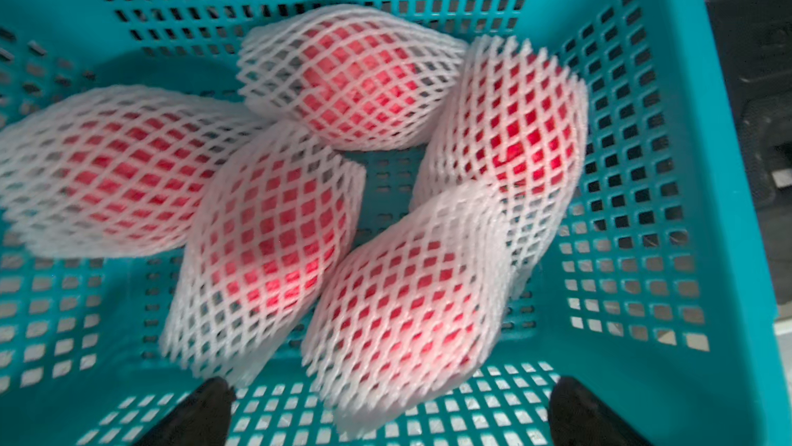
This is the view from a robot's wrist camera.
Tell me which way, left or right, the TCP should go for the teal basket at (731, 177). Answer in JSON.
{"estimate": "right"}
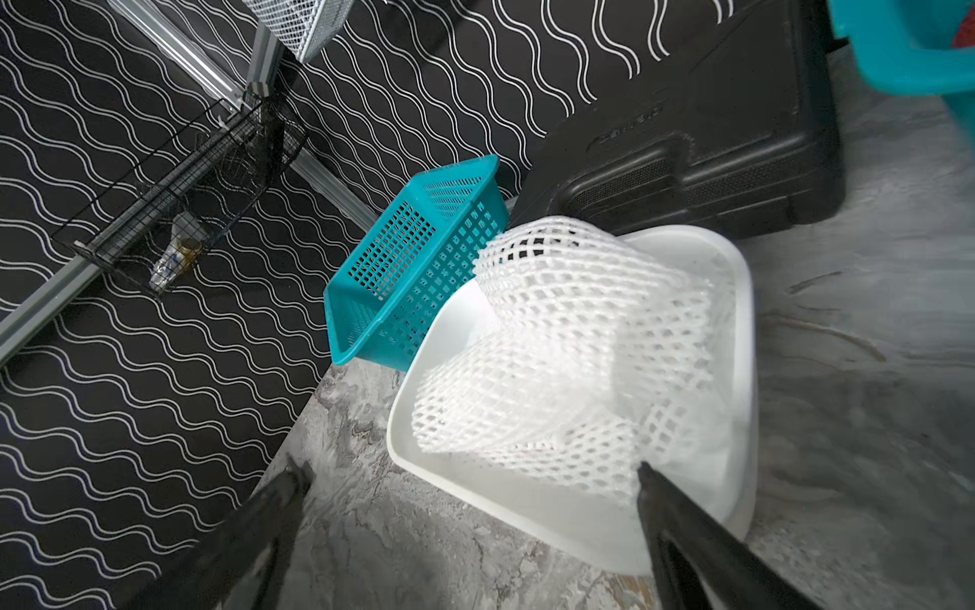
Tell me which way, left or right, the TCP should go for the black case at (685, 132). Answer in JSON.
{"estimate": "right"}
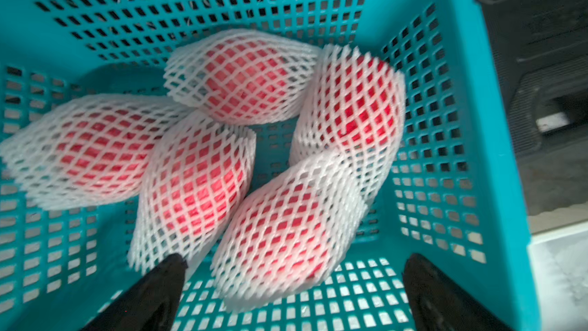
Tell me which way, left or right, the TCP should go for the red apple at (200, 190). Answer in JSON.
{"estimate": "left"}
